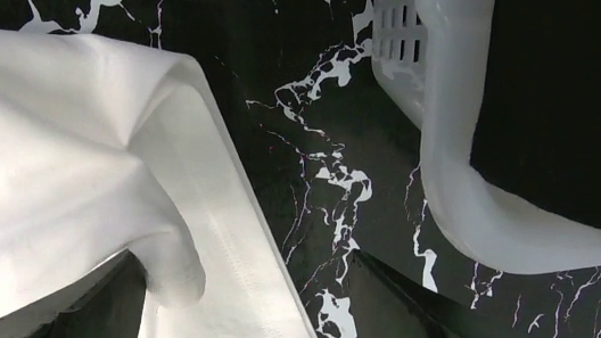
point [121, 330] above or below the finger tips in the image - below
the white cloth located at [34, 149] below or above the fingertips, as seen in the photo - above
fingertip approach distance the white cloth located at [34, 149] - 0.031 m
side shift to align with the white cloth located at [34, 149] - 0.072 m left
